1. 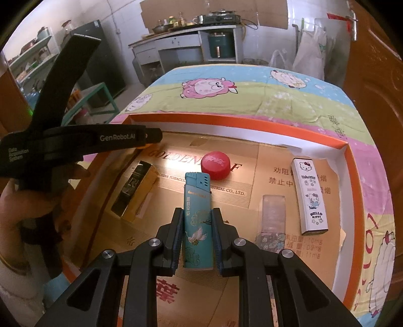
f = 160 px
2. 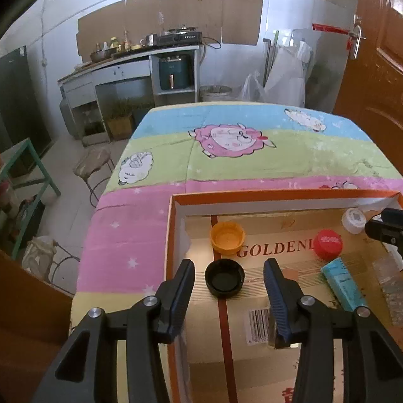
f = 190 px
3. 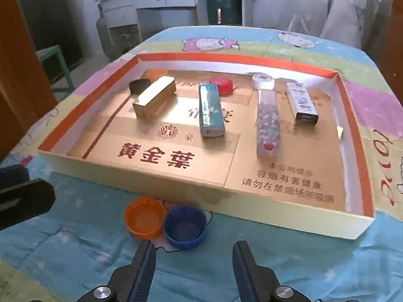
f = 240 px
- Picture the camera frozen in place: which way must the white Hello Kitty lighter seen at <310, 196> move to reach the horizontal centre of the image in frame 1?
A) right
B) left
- B)
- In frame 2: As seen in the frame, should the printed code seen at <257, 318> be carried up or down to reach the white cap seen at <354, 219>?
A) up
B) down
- A)
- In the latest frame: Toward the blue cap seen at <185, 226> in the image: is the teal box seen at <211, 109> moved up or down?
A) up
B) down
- B)
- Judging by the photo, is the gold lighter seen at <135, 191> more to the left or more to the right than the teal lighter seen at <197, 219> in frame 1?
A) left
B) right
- A)
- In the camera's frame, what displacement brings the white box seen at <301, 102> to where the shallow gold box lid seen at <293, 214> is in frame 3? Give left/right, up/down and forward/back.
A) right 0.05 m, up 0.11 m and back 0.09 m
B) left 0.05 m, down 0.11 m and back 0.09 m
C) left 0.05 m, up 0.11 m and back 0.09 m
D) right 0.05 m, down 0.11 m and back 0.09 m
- B)
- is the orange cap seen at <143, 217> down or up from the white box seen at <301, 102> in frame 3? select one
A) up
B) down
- B)
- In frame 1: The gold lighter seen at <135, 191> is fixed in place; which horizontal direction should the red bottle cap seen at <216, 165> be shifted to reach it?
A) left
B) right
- A)
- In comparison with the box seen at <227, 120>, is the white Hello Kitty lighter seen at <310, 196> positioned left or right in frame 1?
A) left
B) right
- B)
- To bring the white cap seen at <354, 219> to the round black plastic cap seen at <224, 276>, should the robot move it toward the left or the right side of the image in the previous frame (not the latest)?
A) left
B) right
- A)
